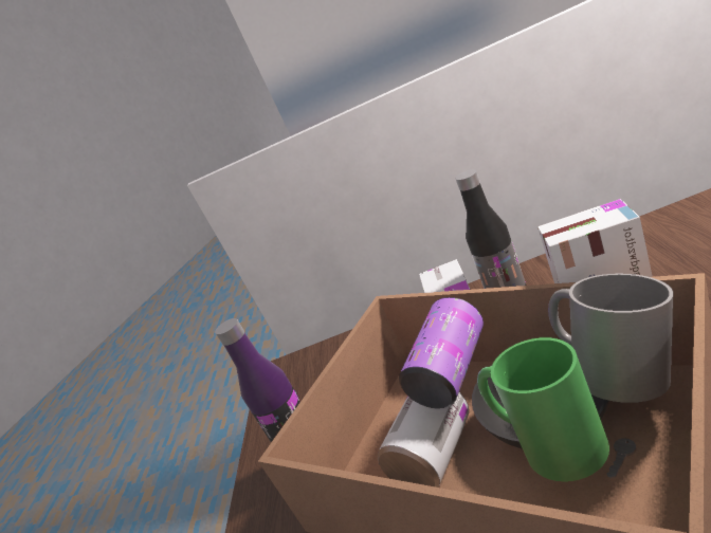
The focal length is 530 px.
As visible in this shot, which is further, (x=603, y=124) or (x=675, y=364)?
(x=603, y=124)

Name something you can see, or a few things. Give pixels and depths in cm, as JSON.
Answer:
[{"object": "key", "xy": [621, 455], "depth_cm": 53.7}, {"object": "bottle", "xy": [488, 237], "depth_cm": 74.6}, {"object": "mug", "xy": [620, 338], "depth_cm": 49.8}]

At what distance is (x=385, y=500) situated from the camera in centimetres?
48.9

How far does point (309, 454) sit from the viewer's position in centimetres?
62.5

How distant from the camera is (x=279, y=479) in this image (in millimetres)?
571

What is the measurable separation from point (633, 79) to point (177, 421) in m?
1.936

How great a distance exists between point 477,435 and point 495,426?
37 millimetres

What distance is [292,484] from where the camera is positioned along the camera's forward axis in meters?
0.564

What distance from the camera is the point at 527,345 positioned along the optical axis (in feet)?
1.658

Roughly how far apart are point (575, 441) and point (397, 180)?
27.06 inches

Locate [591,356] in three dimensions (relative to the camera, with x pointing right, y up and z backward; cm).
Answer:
(23.0, -8.8, -52.4)

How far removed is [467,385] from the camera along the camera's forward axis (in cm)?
71.7

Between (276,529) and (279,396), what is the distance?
15.9cm

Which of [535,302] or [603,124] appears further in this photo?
[603,124]

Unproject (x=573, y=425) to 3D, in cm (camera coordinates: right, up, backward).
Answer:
(18.5, -13.4, -45.4)

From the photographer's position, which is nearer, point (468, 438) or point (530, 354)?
point (530, 354)

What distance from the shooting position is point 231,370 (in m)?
2.308

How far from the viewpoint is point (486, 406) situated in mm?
629
